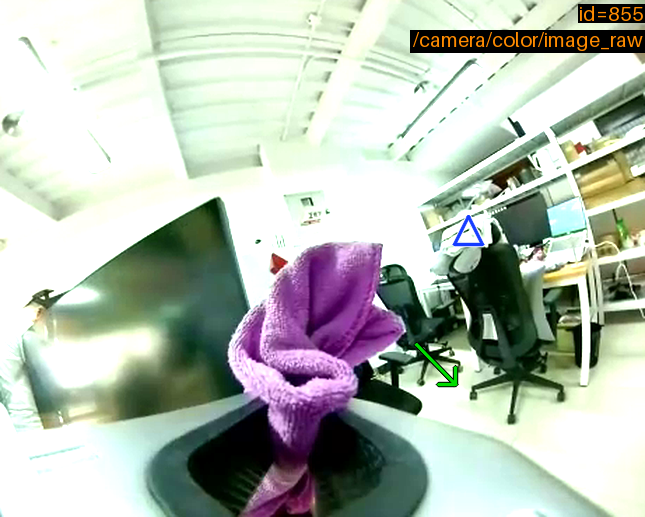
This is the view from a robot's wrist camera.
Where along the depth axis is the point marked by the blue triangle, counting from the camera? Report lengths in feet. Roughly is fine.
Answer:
around 3ft
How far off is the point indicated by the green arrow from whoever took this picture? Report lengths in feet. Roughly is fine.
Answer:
around 4ft
